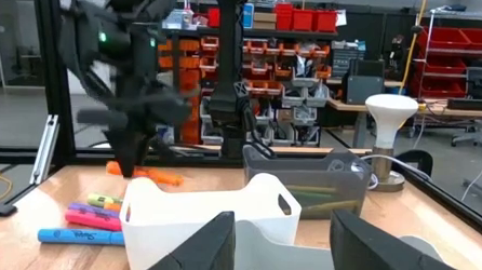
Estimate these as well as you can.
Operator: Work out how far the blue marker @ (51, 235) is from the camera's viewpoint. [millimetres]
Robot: About 447 millimetres
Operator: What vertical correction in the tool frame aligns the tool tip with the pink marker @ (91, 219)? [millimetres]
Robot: Down: 185 millimetres
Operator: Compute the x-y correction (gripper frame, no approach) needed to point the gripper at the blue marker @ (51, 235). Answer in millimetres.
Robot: Left: 263 millimetres and down: 187 millimetres
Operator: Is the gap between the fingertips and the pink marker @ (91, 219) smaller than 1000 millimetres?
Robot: Yes
